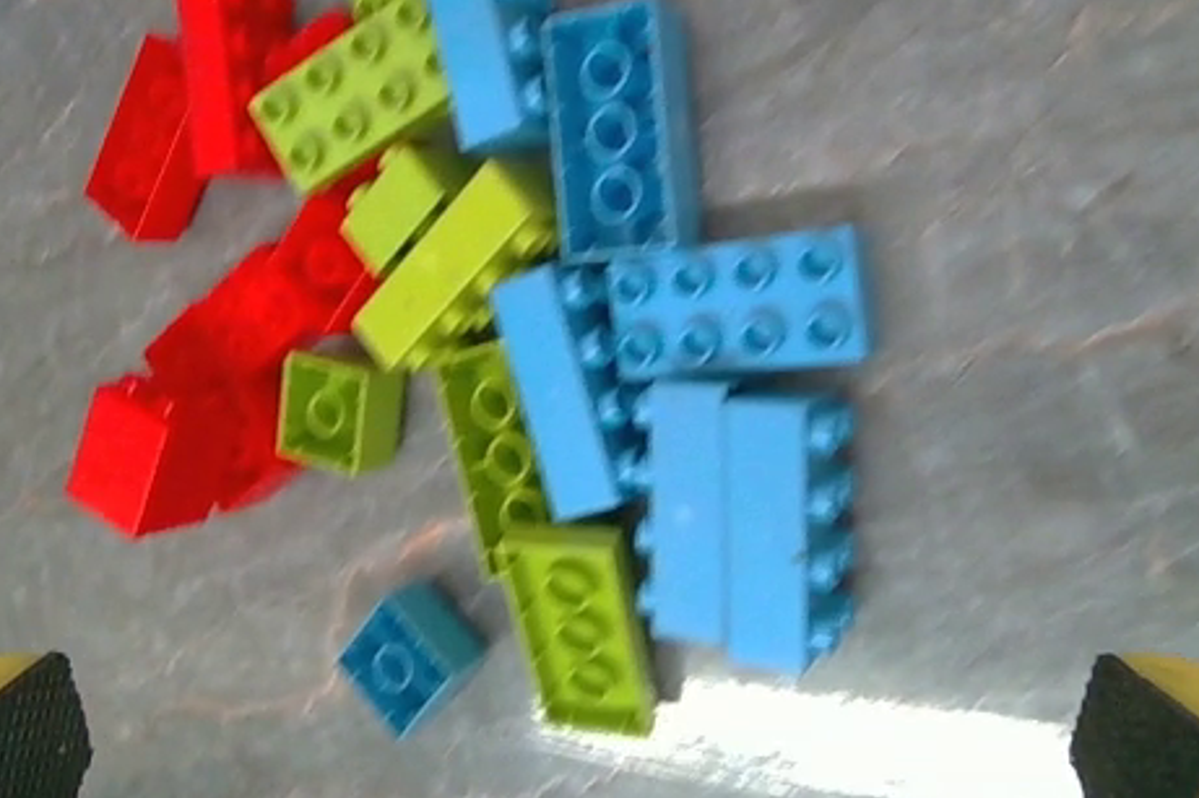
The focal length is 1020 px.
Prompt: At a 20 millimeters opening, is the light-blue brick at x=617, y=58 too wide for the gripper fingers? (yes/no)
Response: yes

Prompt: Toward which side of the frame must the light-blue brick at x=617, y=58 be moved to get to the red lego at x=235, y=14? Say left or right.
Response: left

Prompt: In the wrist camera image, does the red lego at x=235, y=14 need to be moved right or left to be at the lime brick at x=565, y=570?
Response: right

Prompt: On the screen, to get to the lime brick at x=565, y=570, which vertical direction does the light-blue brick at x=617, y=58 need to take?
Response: down

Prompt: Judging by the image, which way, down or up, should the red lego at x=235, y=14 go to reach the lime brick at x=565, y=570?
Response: down

